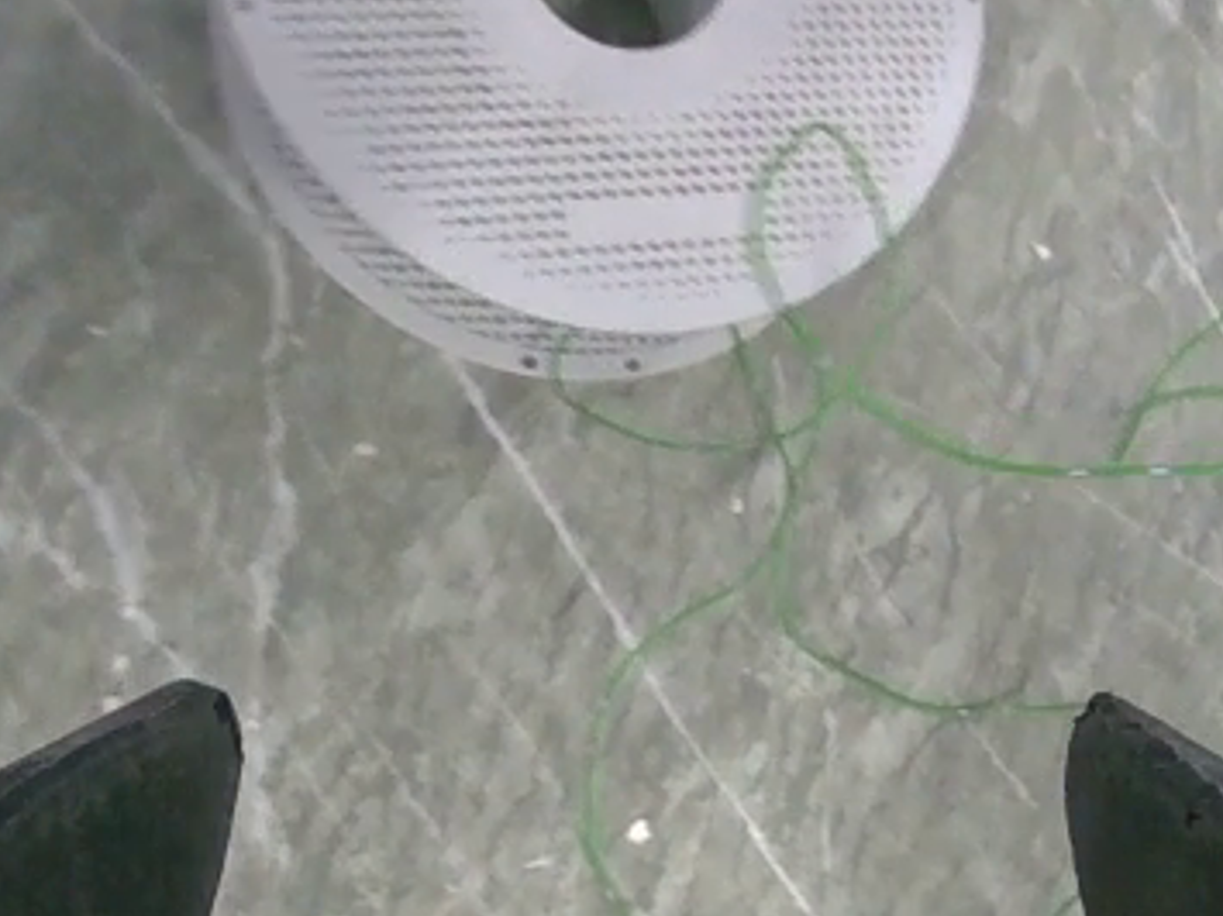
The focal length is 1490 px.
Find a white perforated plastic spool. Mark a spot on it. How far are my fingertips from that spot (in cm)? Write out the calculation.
Where the fingertips would meet: pixel (644, 715), depth: about 14.9 cm
White perforated plastic spool: pixel (532, 160), depth: about 36.1 cm
Ahead = object depth - fingertip depth = 36.1 - 14.9 = 21.2 cm
Right of the fingertips: about -3.6 cm
Down from the fingertips: about -10.9 cm
Straight-line distance = sqrt(ahead^2 + right^2 + down^2) = sqrt(21.2^2 + (-3.6)^2 + (-10.9)^2) = 24.1 cm
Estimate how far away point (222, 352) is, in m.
0.399
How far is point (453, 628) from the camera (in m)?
0.412
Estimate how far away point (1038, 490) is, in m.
0.471
